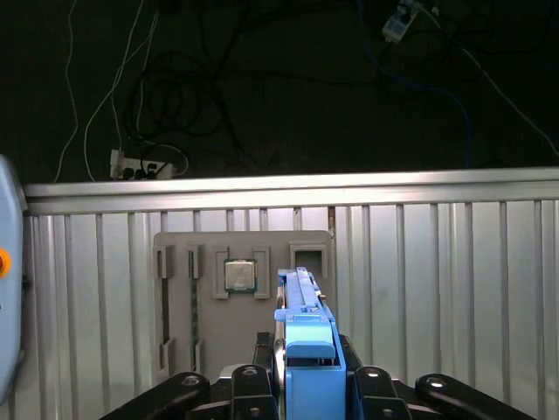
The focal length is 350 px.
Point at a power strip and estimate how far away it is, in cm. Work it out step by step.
Pixel: (125, 168)
Edge pixels: (110, 164), (171, 164)
Apparent size = 171 − 110 = 61 px
Real size ≈ 21.3 cm
Depth = focal length × real size ÷ apparent size = 350 × 21.3 ÷ 61 = 122.2 cm
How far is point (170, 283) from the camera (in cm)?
39.9
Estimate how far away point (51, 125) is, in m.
1.262
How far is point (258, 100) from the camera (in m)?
1.232
